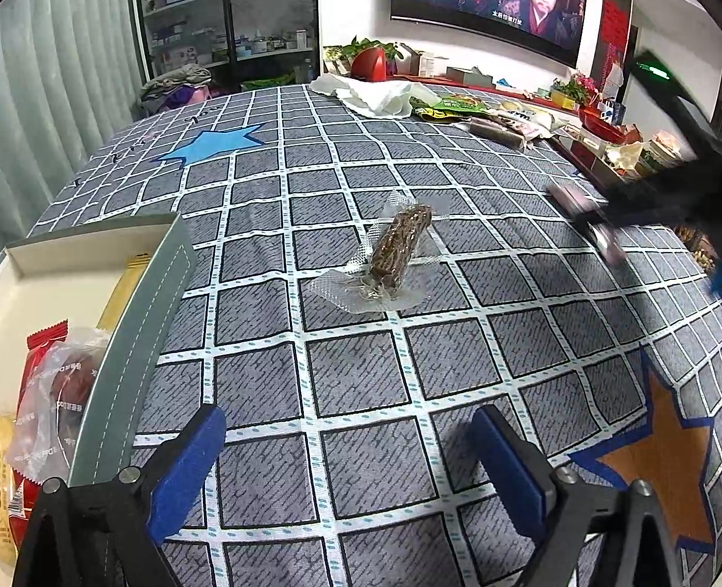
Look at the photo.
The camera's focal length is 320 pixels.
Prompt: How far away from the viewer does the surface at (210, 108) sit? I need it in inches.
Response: The surface at (210, 108) sits about 15.5 in away.

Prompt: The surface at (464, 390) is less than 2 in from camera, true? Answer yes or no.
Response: no

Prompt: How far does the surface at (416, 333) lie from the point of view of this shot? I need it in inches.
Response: Estimated at 5.4 in.

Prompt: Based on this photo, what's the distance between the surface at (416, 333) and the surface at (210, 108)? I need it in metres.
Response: They're about 0.477 m apart.

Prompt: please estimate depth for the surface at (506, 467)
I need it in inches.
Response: I'd say 3.0 in.

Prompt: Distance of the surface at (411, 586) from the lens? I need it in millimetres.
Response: 69 mm, roughly.

